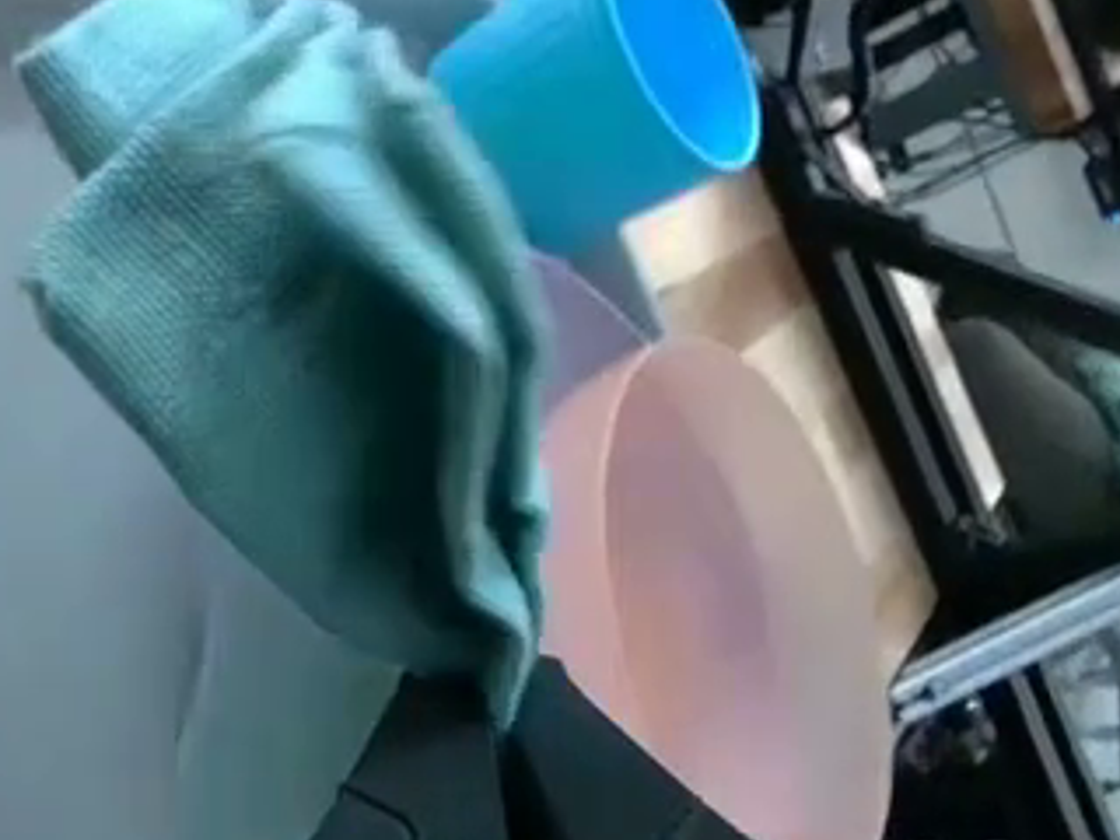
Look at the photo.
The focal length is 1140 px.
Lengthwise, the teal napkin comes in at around 6.5 centimeters.
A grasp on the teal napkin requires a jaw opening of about 3.8 centimeters.
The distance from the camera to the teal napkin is 9.6 centimeters.
